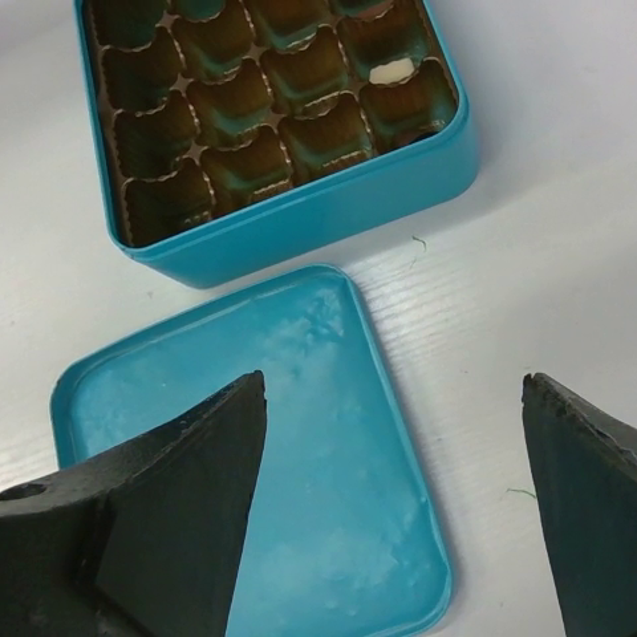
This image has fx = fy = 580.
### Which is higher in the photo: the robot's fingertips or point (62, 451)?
The robot's fingertips.

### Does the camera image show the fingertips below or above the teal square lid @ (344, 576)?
Above.

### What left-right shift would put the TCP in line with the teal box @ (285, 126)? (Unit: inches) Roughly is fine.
2 left

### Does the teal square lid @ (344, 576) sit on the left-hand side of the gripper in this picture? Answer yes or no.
Yes.

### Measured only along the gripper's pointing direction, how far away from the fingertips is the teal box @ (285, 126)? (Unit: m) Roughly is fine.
0.17

